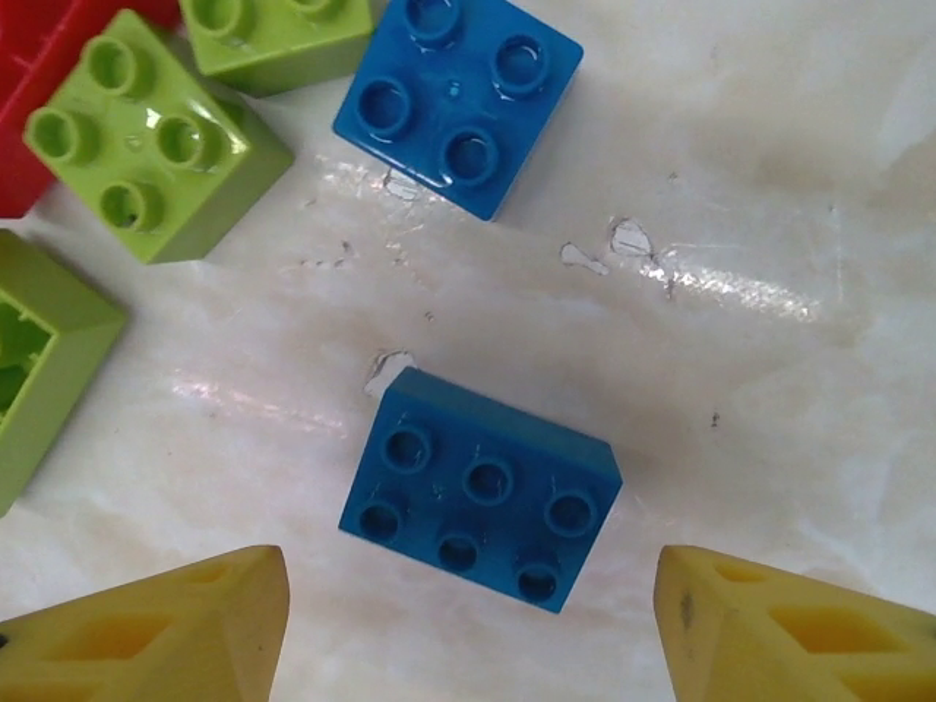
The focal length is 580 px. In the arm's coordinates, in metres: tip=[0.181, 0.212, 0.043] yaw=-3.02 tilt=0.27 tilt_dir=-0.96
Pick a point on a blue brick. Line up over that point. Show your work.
Blue brick: pixel (473, 486)
Where the gripper would land: (482, 524)
Offset right in the image ≈ -0.002 m
Offset up in the image ≈ 0.009 m
Image right, in the arm's axes = (cos(yaw), sin(yaw)) = (cos(-3.02), sin(-3.02)) = (-0.993, -0.121)
Image up, in the arm's axes = (-sin(yaw), cos(yaw)) = (0.121, -0.993)
Move = offset right · image right + offset up · image up = -0.002 · (-0.993, -0.121) + 0.009 · (0.121, -0.993) = (0.003, -0.009) m
Goal = tip + move = (0.181, 0.212) + (0.003, -0.009) = (0.184, 0.203) m
Length of the move = √(0.003² + (-0.009)²) = 0.009 m
Already lined up (within 0.02 m)? 0.009 < 0.02, so yes
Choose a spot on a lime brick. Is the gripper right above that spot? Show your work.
Lime brick: pixel (161, 149)
Where the gripper would land: (482, 524)
Offset right in the image ≈ -0.055 m
Offset up in the image ≈ 0.068 m
Image right, in the arm's axes = (cos(yaw), sin(yaw)) = (cos(-3.02), sin(-3.02)) = (-0.993, -0.121)
Image up, in the arm's axes = (-sin(yaw), cos(yaw)) = (0.121, -0.993)
Move = offset right · image right + offset up · image up = -0.055 · (-0.993, -0.121) + 0.068 · (0.121, -0.993) = (0.063, -0.061) m
Goal = tip + move = (0.181, 0.212) + (0.063, -0.061) = (0.244, 0.151) m
Length of the move = √(0.063² + (-0.061)²) = 0.088 m
Lined up (within 0.02 m)? 0.088 ≥ 0.02, so no
